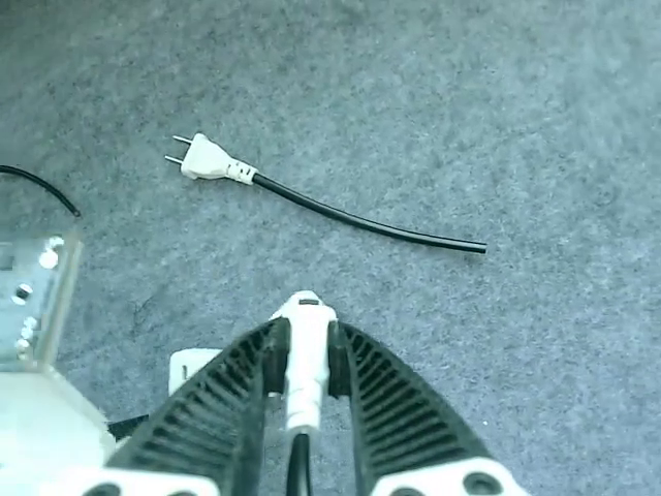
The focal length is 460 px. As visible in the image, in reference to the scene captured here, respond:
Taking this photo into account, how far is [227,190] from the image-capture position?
0.873 feet

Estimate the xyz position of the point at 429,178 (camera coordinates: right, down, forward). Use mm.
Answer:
(48, -38, 255)

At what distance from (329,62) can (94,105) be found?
142 millimetres

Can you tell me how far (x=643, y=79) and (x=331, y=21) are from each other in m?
0.176

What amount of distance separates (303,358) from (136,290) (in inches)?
6.95

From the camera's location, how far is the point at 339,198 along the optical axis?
0.258 meters

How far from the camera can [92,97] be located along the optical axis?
0.279 meters

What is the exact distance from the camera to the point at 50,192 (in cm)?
27.1

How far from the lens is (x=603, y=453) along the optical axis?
22.8 centimetres

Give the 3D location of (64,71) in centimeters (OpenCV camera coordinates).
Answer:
(-16.8, -10.7, 28.4)

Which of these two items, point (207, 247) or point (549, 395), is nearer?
point (549, 395)

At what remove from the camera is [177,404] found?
3.63 inches

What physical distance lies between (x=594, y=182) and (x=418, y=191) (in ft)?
0.299

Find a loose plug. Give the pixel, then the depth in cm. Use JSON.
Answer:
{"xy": [212, 160], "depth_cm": 25.5}

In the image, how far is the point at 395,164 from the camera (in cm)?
25.8

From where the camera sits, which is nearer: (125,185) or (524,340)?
(524,340)

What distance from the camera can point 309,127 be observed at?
265mm
